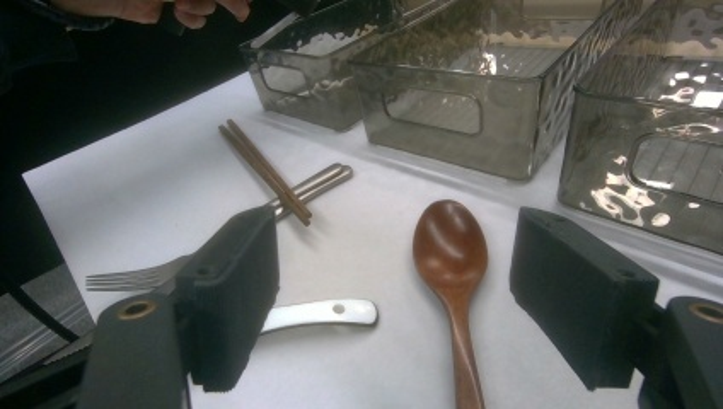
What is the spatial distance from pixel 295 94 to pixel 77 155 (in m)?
0.293

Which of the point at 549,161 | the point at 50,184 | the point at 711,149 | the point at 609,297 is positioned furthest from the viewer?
the point at 50,184

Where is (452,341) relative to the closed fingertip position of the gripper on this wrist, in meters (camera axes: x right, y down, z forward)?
(0.033, 0.057, 0.058)

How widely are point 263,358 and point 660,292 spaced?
20.1cm

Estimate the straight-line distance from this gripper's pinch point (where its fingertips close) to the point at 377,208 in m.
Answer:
0.157

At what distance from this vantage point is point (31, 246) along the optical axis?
4.233ft

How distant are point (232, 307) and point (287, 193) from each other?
217mm

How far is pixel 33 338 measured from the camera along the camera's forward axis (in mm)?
1141

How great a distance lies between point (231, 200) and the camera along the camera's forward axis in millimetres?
317

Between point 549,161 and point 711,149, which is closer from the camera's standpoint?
point 711,149

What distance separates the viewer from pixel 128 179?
1.250 ft

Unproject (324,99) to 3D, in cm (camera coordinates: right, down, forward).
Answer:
(-3.5, -10.1, 35.5)

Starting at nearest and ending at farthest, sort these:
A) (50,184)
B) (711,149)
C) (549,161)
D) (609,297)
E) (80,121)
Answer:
1. (609,297)
2. (711,149)
3. (549,161)
4. (50,184)
5. (80,121)

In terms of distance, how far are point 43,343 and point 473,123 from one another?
56.70 inches

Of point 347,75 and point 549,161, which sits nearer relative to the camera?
point 549,161

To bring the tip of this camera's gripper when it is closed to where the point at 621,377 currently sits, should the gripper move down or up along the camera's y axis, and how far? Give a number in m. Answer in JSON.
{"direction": "down", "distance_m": 0.027}

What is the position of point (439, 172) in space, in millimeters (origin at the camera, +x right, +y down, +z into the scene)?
(61, -25, 288)

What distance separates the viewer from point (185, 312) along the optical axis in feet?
0.218

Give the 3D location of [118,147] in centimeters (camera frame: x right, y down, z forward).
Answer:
(-29.6, -7.0, 45.0)

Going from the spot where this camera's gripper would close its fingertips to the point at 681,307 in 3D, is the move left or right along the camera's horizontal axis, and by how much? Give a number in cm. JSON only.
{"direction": "right", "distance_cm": 4.6}

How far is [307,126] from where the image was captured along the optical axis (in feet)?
1.291

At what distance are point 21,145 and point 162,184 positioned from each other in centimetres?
110.3

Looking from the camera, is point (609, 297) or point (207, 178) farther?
point (207, 178)

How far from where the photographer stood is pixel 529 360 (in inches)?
6.59

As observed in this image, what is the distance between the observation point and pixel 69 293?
129.7 cm

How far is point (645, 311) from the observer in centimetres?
6.7

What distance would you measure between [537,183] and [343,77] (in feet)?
0.623
